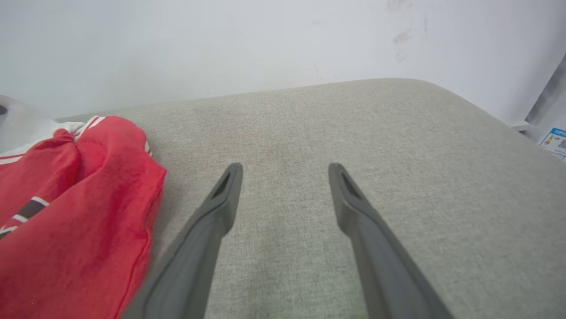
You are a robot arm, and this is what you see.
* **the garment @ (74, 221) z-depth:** 11.8 cm
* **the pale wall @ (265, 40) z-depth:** 47.3 cm
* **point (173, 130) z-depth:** 25.6 cm
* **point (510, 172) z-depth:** 17.7 cm
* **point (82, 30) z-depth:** 42.6 cm
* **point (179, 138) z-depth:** 24.0 cm
